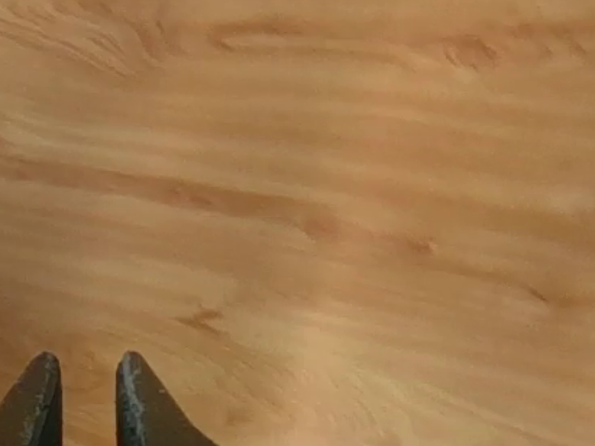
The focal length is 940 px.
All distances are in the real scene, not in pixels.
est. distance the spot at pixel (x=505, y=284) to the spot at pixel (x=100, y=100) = 24.8 cm
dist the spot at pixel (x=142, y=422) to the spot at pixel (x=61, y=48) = 48.9 cm
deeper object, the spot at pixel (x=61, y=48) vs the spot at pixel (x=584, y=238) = the spot at pixel (x=61, y=48)
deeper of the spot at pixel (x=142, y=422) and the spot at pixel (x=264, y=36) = the spot at pixel (x=264, y=36)
